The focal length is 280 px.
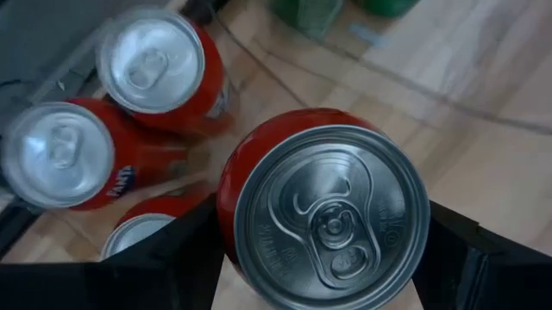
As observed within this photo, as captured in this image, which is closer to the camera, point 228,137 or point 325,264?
point 325,264

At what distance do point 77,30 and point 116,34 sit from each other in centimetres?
17.7

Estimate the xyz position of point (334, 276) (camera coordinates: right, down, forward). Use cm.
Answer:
(1.6, 3.3, 7.8)

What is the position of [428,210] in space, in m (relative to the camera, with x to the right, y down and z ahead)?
(0.041, 0.015, 0.076)

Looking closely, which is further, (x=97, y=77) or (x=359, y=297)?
(x=97, y=77)

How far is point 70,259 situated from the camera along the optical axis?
269 mm

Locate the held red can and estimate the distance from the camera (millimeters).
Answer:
(323,207), 76 millimeters

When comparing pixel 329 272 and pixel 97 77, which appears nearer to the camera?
pixel 329 272

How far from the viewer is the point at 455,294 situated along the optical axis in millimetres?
67

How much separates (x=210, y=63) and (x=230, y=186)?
94 mm

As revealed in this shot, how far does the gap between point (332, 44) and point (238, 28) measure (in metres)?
0.094

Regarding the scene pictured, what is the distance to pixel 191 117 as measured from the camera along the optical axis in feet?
0.528

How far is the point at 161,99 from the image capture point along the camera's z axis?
14.6 cm

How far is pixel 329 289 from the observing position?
7.8 cm

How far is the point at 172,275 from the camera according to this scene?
60mm

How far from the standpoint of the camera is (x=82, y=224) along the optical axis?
0.269 metres

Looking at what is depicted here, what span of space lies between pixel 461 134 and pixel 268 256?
0.930 ft

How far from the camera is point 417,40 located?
0.280 metres
